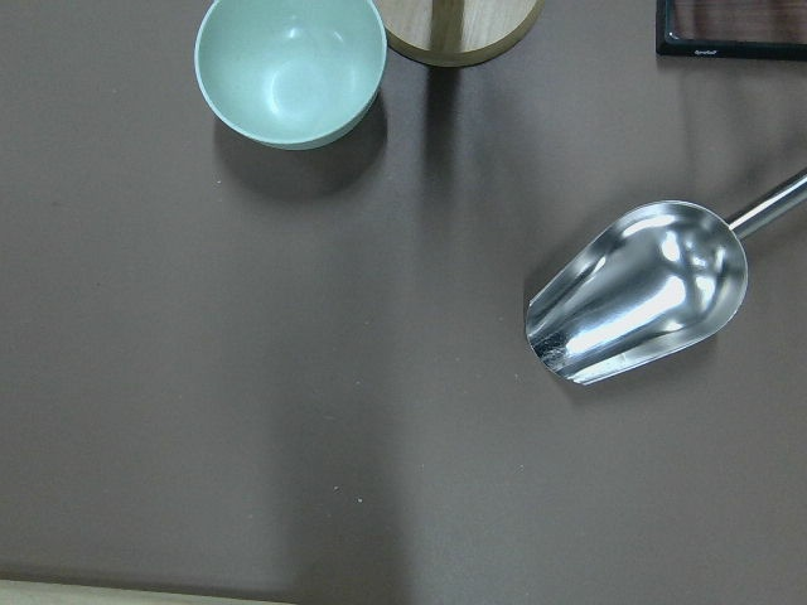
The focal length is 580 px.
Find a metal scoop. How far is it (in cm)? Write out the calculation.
Position in the image: (638, 293)
Endpoints: (647, 204), (701, 340)
Span in pixels = sqrt((701 - 647)^2 + (340 - 204)^2) = 146 px
True span: about 9.8 cm
Distance = focal length * true span / span in pixels = 580 * 9.8 / 146 = 38.9 cm
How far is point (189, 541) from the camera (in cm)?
41.8
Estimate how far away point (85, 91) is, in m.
0.467
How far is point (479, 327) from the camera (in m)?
0.427
